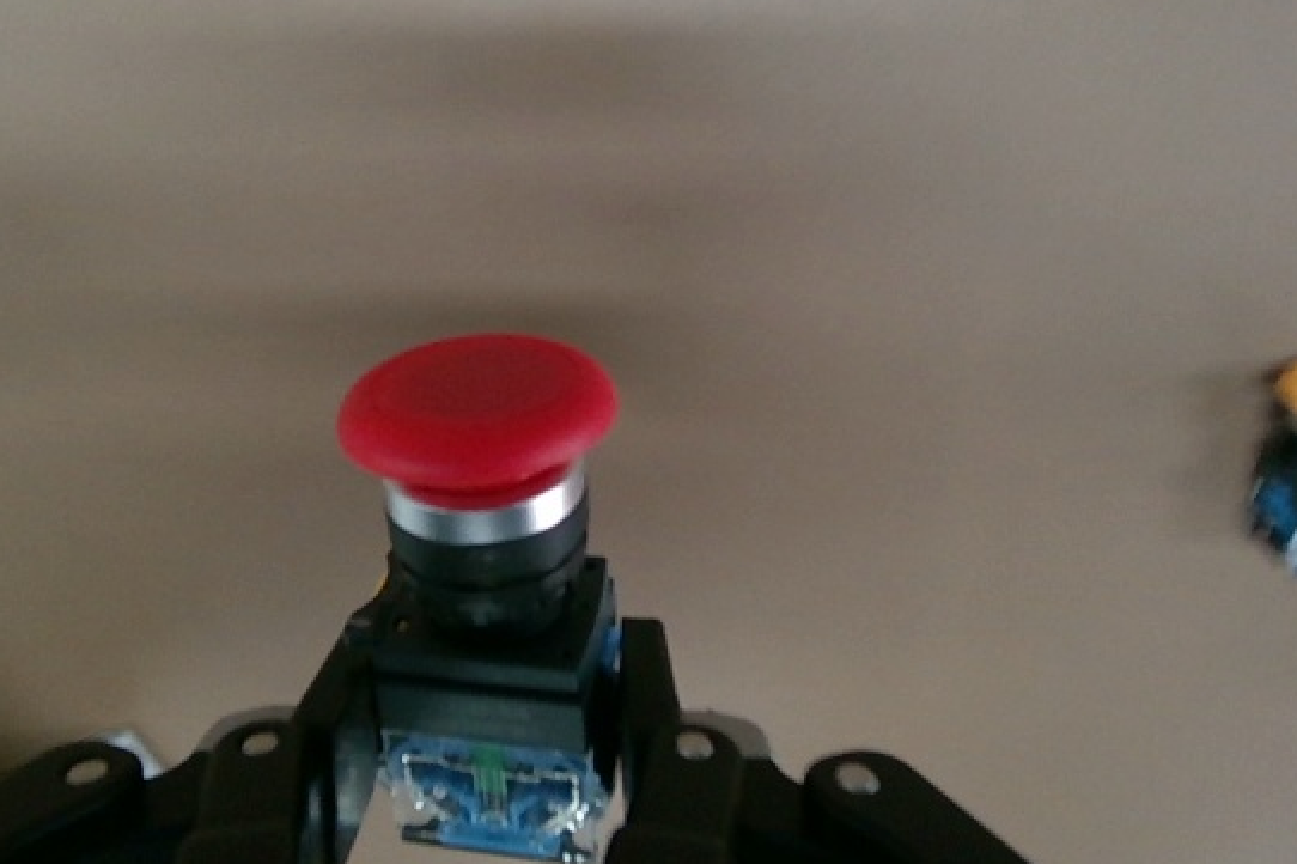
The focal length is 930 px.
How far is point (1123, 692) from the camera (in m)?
0.418
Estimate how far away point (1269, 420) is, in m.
0.366
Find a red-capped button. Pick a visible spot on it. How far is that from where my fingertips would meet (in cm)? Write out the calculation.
Where the fingertips would meet: pixel (509, 673), depth ≈ 16.4 cm
Red-capped button: pixel (477, 422), depth ≈ 12.4 cm
Forward = object depth - fingertip depth = 12.4 - 16.4 = -4.0 cm
Right of the fingertips ≈ -0.2 cm
Down from the fingertips ≈ -4.8 cm
Total distance = sqrt(forward^2 + right^2 + down^2) = sqrt((-4.0)^2 + (-0.2)^2 + (-4.8)^2) = 6.3 cm
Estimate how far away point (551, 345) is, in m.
0.144
